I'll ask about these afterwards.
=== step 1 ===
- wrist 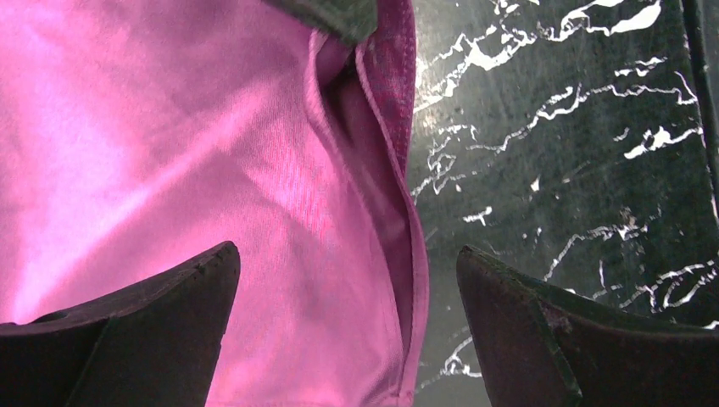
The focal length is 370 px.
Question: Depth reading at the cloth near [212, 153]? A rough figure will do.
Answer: Approximately 18 cm.

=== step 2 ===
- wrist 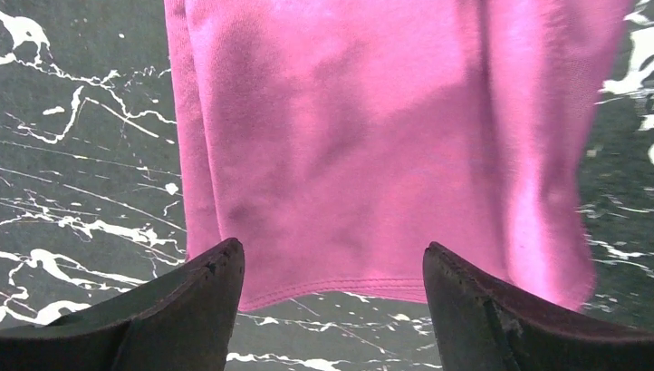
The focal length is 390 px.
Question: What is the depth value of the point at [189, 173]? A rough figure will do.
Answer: About 20 cm.

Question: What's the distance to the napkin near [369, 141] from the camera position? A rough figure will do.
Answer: The depth is 19 cm.

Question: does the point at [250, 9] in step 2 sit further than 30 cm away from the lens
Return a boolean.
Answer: false

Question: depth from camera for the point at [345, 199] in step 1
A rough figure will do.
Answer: 19 cm from the camera.

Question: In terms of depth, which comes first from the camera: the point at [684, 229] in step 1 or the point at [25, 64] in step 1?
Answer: It's the point at [25, 64] in step 1.

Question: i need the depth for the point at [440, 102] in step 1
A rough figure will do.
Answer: About 19 cm from the camera.

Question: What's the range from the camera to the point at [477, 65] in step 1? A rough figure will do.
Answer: 18 cm, roughly.

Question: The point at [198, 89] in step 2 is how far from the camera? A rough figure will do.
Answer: Estimated at 18 cm.

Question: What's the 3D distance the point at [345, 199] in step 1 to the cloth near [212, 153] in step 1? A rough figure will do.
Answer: Straight line: 7 cm.

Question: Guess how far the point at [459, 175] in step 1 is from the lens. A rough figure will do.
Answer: The depth is 19 cm.

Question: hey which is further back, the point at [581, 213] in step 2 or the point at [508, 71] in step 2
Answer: The point at [581, 213] in step 2 is further away.

